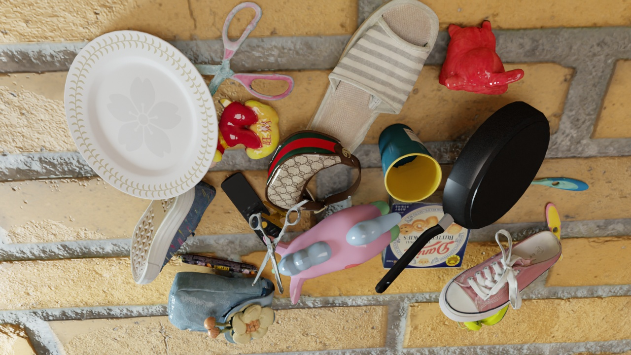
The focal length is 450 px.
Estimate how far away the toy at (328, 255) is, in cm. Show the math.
Opposite edges: (280, 274), (389, 209)
Real span parallel to the image plane ≈ 20.2 cm
Span in the image = √((389 - 280)² + (274 - 209)²) = 127 px
Distance from the camera = focal length · real span / span in the image = 450 · 20.2 / 127 = 71.6 cm
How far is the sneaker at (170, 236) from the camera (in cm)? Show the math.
Opposite edges: (212, 185), (132, 277)
Real span parallel to the image plane ≈ 20.3 cm
Span in the image = √((212 - 132)² + (277 - 185)²) = 122 px
Distance from the camera = focal length · real span / span in the image = 450 · 20.3 / 122 = 74.9 cm
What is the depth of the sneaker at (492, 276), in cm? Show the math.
Opposite edges: (444, 313), (561, 245)
Real span parallel to the image plane ≈ 23.5 cm
Span in the image = √((561 - 444)² + (313 - 245)²) = 135 px
Distance from the camera = focal length · real span / span in the image = 450 · 23.5 / 135 = 78.3 cm
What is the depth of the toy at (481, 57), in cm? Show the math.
Opposite edges: (439, 74), (523, 74)
Real span parallel to the image plane ≈ 11.2 cm
Span in the image = 523 - 439 = 84 px
Distance from the camera = focal length · real span / span in the image = 450 · 11.2 / 84 = 60.0 cm
